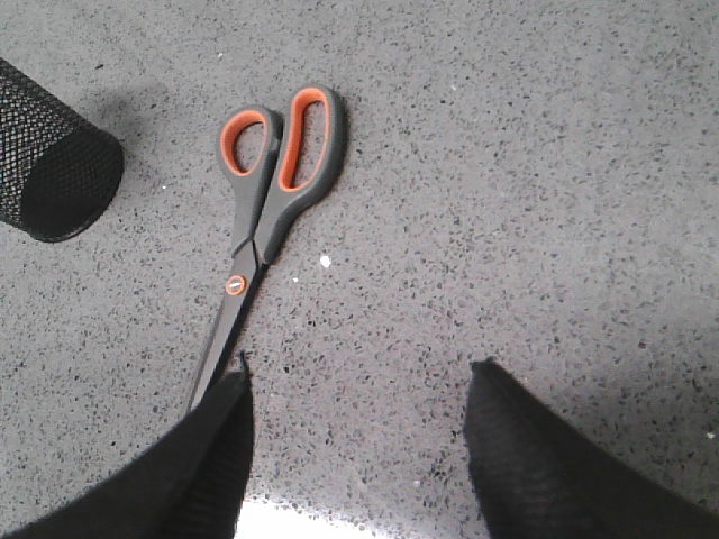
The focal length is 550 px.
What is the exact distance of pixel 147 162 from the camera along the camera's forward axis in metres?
0.343

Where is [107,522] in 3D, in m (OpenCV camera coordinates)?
(-0.030, 0.031, 0.065)

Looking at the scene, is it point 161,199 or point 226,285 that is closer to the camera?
point 226,285

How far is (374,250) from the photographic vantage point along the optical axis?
0.868 ft

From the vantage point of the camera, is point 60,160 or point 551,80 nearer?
point 551,80

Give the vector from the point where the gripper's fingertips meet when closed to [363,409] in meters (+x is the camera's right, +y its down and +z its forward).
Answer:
(-0.001, 0.034, 0.121)

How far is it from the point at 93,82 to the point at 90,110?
0.026m

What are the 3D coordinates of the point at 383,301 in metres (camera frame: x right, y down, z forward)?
(0.009, 0.020, 0.253)

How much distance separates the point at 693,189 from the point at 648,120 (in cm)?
3.7

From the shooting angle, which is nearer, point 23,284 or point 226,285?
point 226,285

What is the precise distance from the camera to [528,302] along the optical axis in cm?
23.0

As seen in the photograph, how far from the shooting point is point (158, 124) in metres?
0.354

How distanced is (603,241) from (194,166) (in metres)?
0.228

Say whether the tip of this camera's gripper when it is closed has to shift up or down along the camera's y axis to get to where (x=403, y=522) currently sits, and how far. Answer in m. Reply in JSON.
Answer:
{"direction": "down", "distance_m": 0.071}

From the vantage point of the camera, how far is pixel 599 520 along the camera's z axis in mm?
62

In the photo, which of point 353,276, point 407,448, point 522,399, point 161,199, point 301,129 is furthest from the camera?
point 161,199

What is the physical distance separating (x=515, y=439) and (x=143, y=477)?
0.055 m

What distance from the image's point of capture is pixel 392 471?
0.224 meters

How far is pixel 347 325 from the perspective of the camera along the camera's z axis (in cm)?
25.5

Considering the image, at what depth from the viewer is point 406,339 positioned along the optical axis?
24.3 cm

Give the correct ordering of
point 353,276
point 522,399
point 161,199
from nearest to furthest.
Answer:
point 522,399, point 353,276, point 161,199

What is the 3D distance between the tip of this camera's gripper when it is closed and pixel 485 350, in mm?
122

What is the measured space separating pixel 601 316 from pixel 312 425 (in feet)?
0.424

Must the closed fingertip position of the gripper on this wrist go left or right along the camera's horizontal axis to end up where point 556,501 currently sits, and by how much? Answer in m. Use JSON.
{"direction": "right", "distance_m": 0.024}

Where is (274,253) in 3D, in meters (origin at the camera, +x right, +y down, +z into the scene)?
(-0.045, -0.002, 0.280)

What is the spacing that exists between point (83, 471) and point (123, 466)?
24 millimetres

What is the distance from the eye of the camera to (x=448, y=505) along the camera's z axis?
21.2 cm
